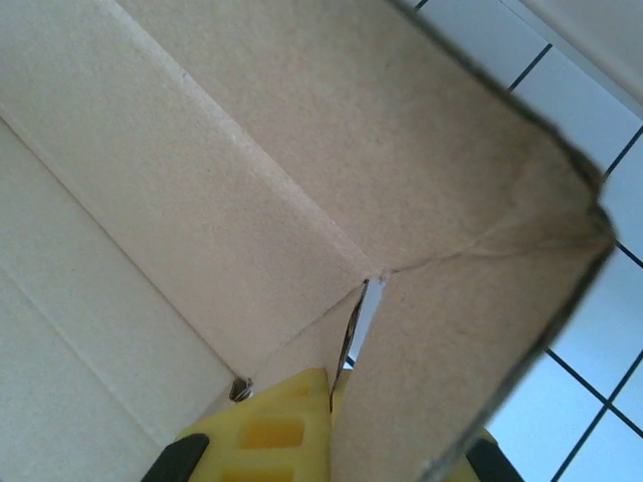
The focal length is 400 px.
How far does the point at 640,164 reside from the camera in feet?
1.016

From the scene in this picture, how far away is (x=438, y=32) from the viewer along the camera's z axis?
1.035 feet

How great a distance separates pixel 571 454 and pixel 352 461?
0.971 ft

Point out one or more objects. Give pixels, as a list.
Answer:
- box (201, 151)

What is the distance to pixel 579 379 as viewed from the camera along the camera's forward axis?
0.281 m

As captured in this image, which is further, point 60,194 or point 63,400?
point 60,194

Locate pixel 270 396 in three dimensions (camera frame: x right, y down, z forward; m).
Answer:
(-0.010, 0.029, 0.077)

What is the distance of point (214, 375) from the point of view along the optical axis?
259mm

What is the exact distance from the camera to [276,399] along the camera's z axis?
75 mm

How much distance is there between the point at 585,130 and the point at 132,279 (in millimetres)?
358

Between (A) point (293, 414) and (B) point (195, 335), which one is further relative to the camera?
(B) point (195, 335)

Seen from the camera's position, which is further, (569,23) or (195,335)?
(569,23)

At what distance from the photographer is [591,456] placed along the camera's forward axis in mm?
272

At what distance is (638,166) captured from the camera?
309 millimetres

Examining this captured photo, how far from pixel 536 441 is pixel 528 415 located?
18 mm

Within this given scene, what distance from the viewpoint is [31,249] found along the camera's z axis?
0.262 meters

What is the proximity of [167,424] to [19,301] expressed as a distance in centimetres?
12.5

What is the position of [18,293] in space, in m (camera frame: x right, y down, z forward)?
(-0.197, 0.032, 0.256)
